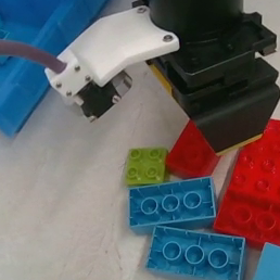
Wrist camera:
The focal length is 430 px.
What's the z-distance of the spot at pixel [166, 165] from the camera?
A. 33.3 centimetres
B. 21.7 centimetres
A
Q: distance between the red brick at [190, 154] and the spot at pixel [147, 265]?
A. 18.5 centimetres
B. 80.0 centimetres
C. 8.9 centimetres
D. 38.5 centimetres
C
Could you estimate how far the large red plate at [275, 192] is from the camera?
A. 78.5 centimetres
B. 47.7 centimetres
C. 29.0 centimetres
C
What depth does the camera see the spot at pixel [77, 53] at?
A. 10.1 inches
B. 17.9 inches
A
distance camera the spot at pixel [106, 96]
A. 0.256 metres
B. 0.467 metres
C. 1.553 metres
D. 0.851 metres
A
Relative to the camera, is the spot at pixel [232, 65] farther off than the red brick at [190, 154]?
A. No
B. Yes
A
